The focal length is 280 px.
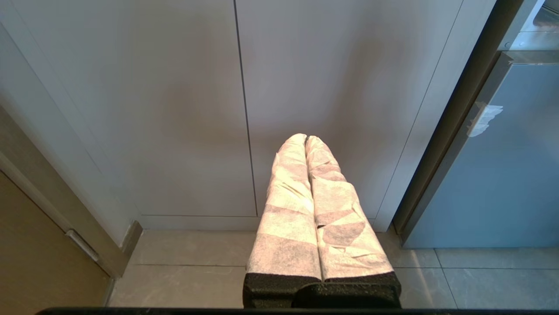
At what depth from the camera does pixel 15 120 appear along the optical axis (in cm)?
61.2

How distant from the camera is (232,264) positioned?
3.497ft

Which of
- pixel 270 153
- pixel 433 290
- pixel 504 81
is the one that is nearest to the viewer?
pixel 504 81

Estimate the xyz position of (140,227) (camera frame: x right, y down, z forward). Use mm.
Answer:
(-532, 274, 1133)

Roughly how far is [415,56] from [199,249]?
0.950m

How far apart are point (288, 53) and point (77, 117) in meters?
0.563

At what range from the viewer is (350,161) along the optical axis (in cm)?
88.1

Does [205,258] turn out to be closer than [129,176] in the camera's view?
No

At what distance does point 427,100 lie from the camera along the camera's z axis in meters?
0.733

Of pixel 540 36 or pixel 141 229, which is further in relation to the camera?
pixel 141 229

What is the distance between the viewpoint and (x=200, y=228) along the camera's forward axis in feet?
3.773

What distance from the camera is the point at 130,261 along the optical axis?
41.94 inches

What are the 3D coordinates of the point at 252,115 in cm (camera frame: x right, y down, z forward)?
(-6.5, -11.0, 75.7)

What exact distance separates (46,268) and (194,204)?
431 millimetres

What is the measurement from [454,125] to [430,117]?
0.212ft

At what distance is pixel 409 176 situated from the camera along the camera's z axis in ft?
3.064

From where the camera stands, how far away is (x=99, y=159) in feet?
2.824

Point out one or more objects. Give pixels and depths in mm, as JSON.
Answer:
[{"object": "pale cabinet doors", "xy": [174, 110], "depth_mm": 743}]
